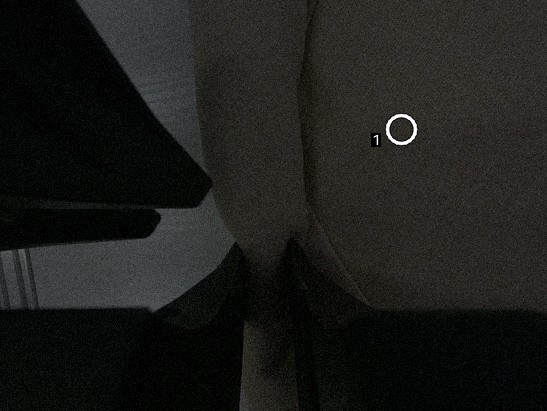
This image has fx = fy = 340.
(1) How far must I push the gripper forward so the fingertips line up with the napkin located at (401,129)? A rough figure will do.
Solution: 0.02 m
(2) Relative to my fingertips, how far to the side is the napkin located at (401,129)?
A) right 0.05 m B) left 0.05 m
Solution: A
